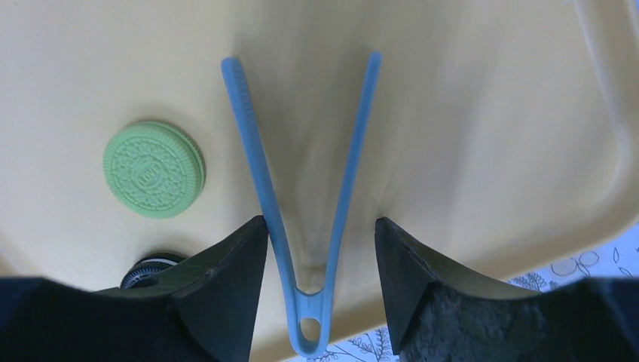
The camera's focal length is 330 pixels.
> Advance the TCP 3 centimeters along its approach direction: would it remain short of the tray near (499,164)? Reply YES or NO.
NO
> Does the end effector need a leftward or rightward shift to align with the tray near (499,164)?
right
